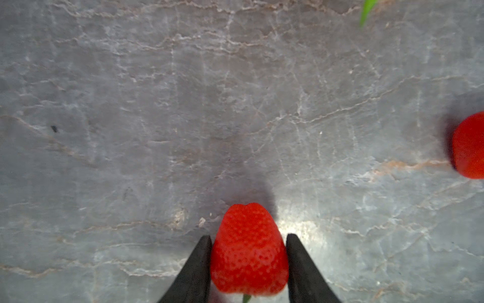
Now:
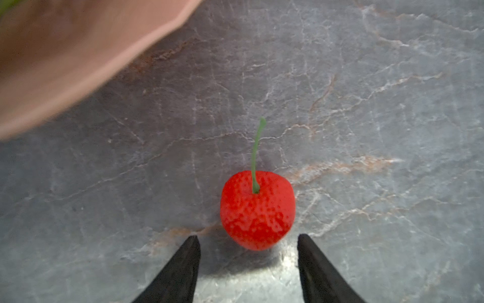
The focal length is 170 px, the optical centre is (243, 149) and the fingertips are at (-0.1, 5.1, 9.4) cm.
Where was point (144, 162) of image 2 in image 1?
[377, 95]
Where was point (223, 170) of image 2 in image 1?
[443, 112]
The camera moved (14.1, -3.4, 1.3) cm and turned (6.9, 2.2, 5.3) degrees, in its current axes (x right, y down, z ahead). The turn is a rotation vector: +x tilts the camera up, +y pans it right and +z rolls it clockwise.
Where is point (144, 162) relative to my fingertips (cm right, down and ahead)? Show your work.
Match in image 1: (377, 95)
Lens distortion: small
Corrected for the turn = (377, 95) rotated by (-6.9, -2.2, -5.3) degrees = (358, 107)
Disparity in x = 358 - 144 = 214 px
Pixels from centre = 358 - 243 = 115 px
Depth = (focal length * move right - pixels from centre * move ahead) / disparity = (170 * 14.1 - 115 * 1.3) / 214 = (2397 - 149.5) / 214 = 2247.5 / 214 = 10.5 cm
Right of the camera = (x - centre x) * depth / focal length = (144 - 243) * 10.5 / 170 = -6.1 cm
Down from the camera = (y - centre y) * depth / focal length = (162 - 149) * 10.5 / 170 = 0.8 cm
From the fingertips = (right, down, depth) - fingertips = (-6.1, 0.8, 10.5) - (-0.1, 5.1, 9.4) = (-6.0, -4.3, 1.1) cm
Between the fingers? no
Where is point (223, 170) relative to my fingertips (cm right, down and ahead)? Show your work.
Match in image 1: (443, 112)
Lens distortion: small
Corrected for the turn = (443, 112) rotated by (-6.9, -2.2, -5.3) degrees = (421, 117)
Disparity in x = 421 - 223 = 198 px
Pixels from centre = 421 - 243 = 178 px
Depth = (focal length * move right - pixels from centre * move ahead) / disparity = (170 * 14.1 - 178 * 1.3) / 198 = (2397 - 231.4) / 198 = 2165.6 / 198 = 10.9 cm
Right of the camera = (x - centre x) * depth / focal length = (223 - 243) * 10.9 / 170 = -1.3 cm
Down from the camera = (y - centre y) * depth / focal length = (170 - 149) * 10.9 / 170 = 1.3 cm
From the fingertips = (right, down, depth) - fingertips = (-1.3, 1.3, 10.9) - (-0.1, 5.1, 9.4) = (-1.2, -3.8, 1.5) cm
Between the fingers? no
